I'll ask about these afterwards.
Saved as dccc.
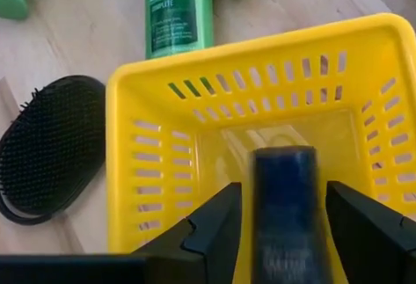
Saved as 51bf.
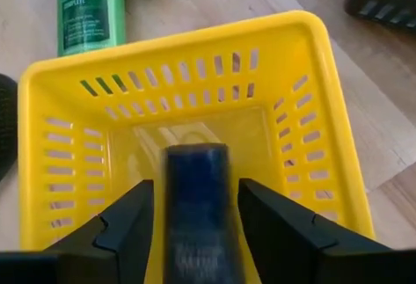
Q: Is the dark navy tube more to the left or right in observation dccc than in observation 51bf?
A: Right
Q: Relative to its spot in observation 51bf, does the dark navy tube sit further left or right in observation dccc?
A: Right
